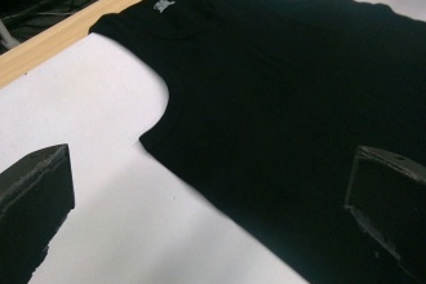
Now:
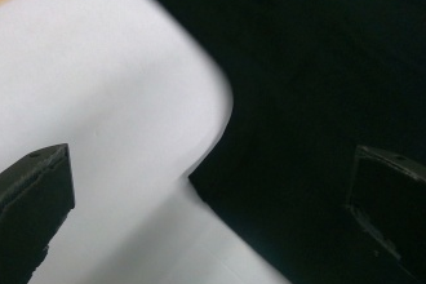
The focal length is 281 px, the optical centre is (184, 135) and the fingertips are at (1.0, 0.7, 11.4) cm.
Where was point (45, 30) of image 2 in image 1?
[63, 74]
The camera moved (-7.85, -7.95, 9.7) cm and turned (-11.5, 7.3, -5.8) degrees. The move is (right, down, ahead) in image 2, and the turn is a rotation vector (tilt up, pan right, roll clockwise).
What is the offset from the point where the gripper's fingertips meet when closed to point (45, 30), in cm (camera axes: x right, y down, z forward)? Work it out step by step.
Match in image 1: (63, 74)
Lens distortion: small
With the camera's turn undone = (63, 74) rotated by (11.5, -7.3, 5.8) degrees = (18, -11)
Disparity in y = -11 − 30 = -41 px
Pixels from centre = -11 − 135 = -146 px
Depth = (focal length × move down − pixels from centre × move ahead) ÷ disparity = (281 × (-7.95) − (-146) × 9.7) ÷ (-41) = (-2233.95 − (-1416.2)) ÷ (-41) = -817.75 ÷ (-41) = 19.9 cm
Right of the camera = (x − centre x) × depth ÷ focal length = (45 − 184) × 19.9 ÷ 281 = -9.8 cm
Down from the camera = (y − centre y) × depth ÷ focal length = (30 − 135) × 19.9 ÷ 281 = -7.4 cm
Offset = (right, down, depth) − fingertips = (-9.8, -7.4, 19.9) − (1.0, 0.7, 11.4) = (-10.8, -8.1, 8.5) cm
Between the fingers? no
